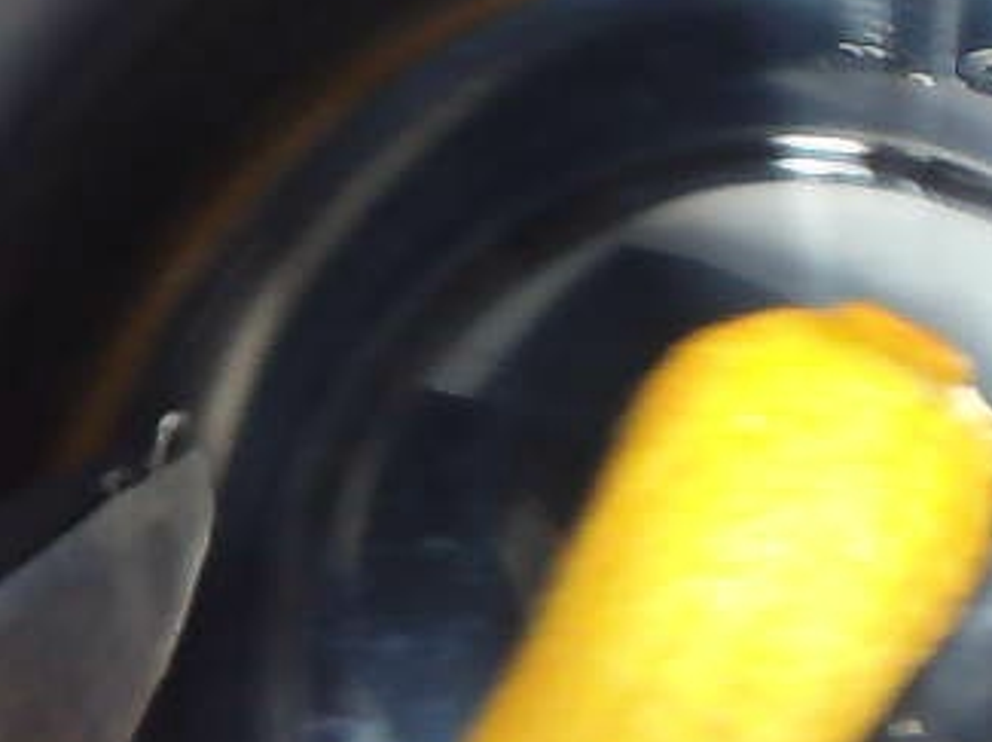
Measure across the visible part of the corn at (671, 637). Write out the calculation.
Real span ~ 3.7 cm
Endpoints: (549, 578), (870, 735)
Span in the image = sqrt((870 - 549)**2 + (735 - 578)**2) = 357 px
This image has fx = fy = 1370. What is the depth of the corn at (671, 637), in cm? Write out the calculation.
Distance = focal length * real span / span in the image = 1370 * 3.7 / 357 = 14.2 cm
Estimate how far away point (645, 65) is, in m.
0.190
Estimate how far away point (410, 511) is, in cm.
19.8
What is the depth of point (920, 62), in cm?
18.8
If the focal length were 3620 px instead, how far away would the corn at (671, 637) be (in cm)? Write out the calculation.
Distance = focal length * real span / span in the image = 3620 * 3.7 / 357 = 37.5 cm
